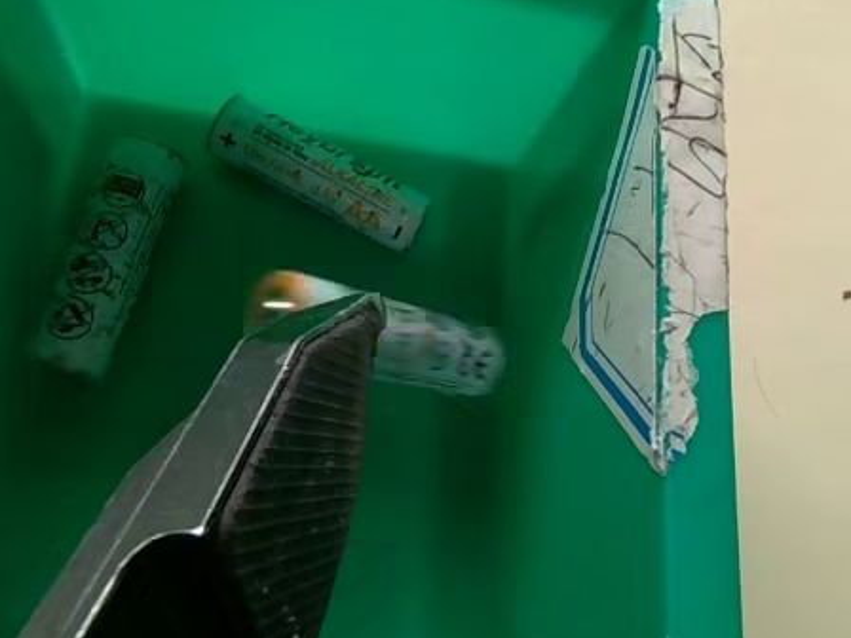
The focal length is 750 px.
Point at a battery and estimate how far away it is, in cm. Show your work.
Location: (253, 137)
Endpoints: (217, 119), (418, 227)
Span in pixels = sqrt((418 - 217)^2 + (227 - 119)^2) = 228 px
Actual span: about 5.3 cm
Depth = focal length * actual span / span in pixels = 750 * 5.3 / 228 = 17.4 cm
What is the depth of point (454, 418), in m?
0.177
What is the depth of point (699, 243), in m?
0.117
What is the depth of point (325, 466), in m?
0.077
